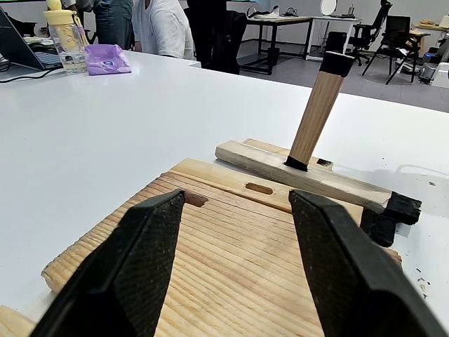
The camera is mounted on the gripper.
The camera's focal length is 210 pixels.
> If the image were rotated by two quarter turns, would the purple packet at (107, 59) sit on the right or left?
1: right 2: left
1
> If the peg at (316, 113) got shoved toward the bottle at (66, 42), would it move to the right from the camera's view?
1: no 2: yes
1
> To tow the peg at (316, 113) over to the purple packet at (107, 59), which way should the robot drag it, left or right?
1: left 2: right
1
